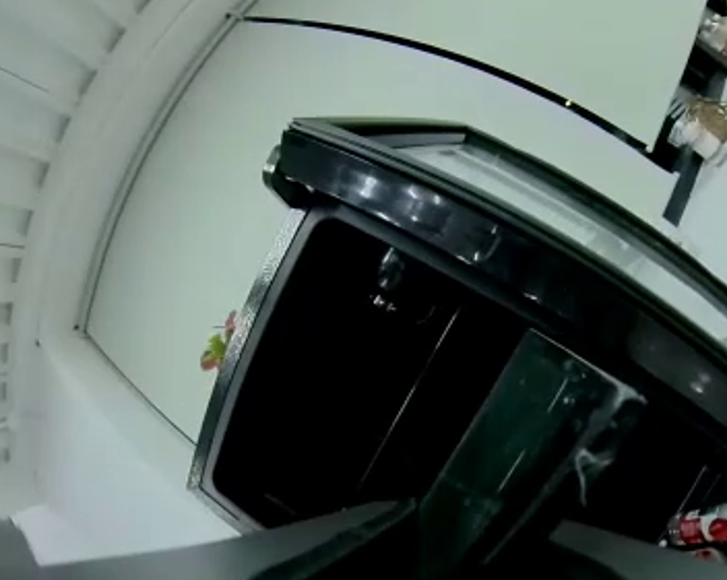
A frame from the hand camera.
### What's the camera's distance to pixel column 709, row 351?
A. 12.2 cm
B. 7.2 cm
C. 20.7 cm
A. 12.2 cm

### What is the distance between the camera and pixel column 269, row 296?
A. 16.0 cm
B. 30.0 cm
B. 30.0 cm

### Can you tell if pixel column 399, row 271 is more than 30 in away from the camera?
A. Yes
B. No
B. No

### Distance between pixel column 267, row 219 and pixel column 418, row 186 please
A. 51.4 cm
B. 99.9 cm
B. 99.9 cm

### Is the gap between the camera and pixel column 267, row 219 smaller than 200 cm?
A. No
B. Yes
B. Yes

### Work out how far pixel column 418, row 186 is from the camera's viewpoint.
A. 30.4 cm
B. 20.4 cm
B. 20.4 cm

